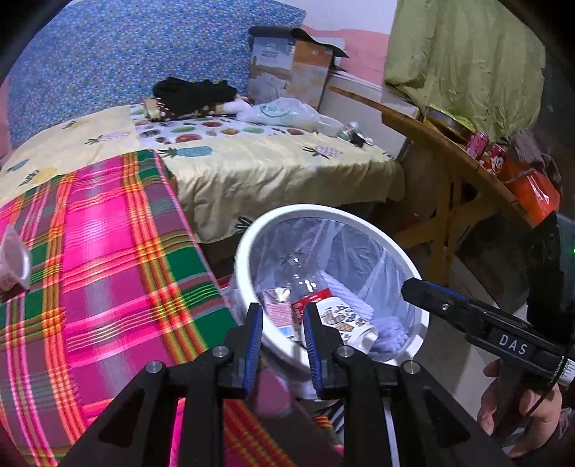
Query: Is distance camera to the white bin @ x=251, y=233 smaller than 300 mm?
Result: yes
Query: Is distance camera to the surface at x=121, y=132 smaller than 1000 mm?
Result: yes
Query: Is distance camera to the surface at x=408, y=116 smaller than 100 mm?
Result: no
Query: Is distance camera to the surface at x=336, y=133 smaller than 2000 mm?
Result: yes
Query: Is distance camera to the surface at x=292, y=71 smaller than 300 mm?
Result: no
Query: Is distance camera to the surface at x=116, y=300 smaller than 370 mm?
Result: yes
